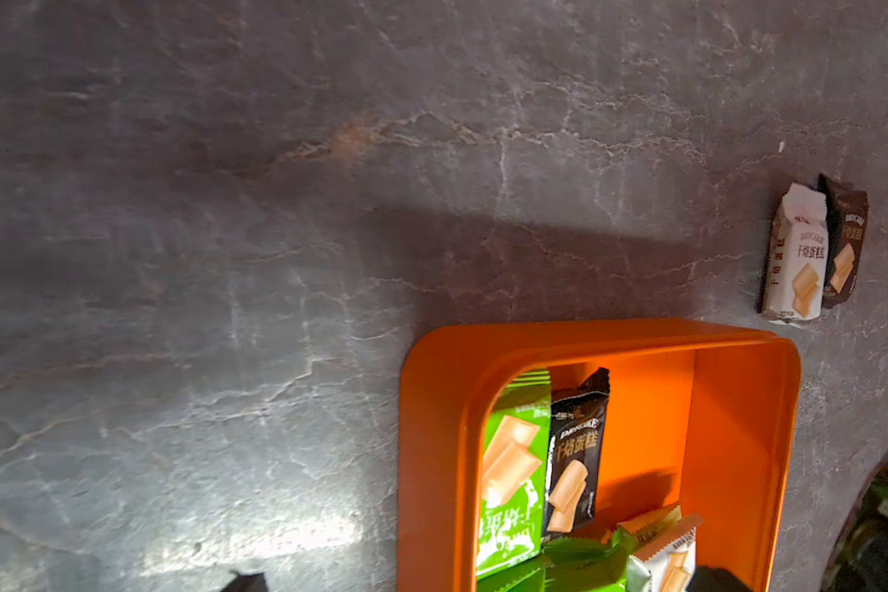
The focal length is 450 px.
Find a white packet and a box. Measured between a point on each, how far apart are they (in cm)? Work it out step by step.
White packet: pixel (800, 235), depth: about 28.5 cm
Box: pixel (699, 431), depth: about 27.0 cm
Offset across the image: about 13.6 cm
Depth offset = 28.5 - 27.0 = 1.5 cm
Distance = sqrt(offset across the image^2 + depth offset^2) = sqrt(13.6^2 + 1.5^2) = 13.7 cm
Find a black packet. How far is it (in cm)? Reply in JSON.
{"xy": [844, 200], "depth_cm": 31.4}
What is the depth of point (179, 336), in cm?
13.7
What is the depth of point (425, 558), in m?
0.160
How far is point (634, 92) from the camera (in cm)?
21.5
